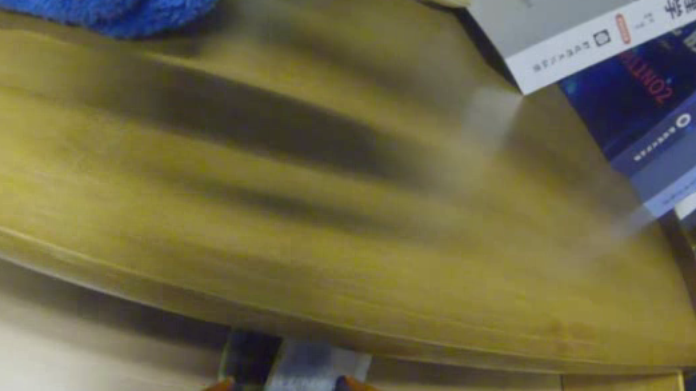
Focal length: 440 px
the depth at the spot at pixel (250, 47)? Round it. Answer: 13 centimeters
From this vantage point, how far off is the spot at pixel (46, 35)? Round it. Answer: 9 centimeters
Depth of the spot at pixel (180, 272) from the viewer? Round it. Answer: 7 centimeters
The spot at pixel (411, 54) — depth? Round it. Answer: 19 centimeters
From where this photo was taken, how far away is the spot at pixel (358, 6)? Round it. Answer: 21 centimeters
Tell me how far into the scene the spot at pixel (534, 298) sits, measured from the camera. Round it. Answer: 12 centimeters
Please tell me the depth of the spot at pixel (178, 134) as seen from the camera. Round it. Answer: 9 centimeters
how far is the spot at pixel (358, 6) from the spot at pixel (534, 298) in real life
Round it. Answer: 18 centimeters
